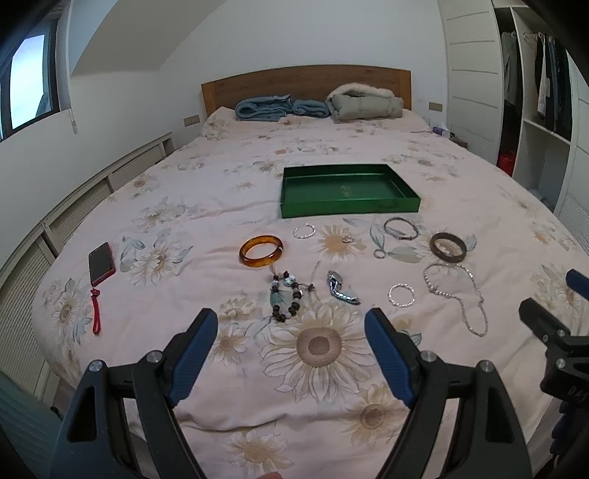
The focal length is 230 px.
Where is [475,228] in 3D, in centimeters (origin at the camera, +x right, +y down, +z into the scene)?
(39.5, -4.4, 37.0)

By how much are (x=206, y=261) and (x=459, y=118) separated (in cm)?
239.0

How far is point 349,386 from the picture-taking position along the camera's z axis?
0.200 m

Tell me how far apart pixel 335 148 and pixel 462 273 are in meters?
0.719

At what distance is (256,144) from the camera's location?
1038mm

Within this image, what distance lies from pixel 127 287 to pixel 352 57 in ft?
7.085

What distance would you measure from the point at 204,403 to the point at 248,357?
3.28 inches

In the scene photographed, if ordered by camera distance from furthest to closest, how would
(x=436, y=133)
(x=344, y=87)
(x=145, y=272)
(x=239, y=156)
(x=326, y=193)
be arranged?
1. (x=436, y=133)
2. (x=344, y=87)
3. (x=239, y=156)
4. (x=326, y=193)
5. (x=145, y=272)

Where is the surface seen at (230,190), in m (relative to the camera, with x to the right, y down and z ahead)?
(-0.174, -0.166, 0.619)

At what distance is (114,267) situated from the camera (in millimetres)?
409

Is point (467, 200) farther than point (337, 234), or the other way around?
point (467, 200)

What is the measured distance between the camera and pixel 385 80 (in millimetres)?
1447

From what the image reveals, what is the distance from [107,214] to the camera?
58.6 cm

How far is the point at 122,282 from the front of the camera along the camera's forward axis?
37.1 centimetres

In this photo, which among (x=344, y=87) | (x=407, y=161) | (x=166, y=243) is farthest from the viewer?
(x=344, y=87)

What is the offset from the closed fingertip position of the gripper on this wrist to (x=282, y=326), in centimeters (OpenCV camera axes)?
(-1.1, 6.3, 14.2)

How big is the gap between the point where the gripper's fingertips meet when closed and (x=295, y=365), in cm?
13.7

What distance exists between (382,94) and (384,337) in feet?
5.810

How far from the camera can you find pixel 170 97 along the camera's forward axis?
161.1cm

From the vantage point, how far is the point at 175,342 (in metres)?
0.081

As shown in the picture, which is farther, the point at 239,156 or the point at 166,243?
the point at 239,156

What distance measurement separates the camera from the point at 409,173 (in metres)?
0.602

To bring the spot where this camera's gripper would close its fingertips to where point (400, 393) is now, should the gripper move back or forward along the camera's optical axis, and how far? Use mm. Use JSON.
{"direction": "back", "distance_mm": 65}

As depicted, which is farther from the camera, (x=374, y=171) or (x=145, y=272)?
(x=374, y=171)

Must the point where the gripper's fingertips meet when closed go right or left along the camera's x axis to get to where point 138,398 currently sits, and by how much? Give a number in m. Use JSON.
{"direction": "left", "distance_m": 0.050}

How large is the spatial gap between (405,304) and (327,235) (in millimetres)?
184

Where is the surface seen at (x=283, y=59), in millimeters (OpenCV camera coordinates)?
(-70, -1605, 1429)
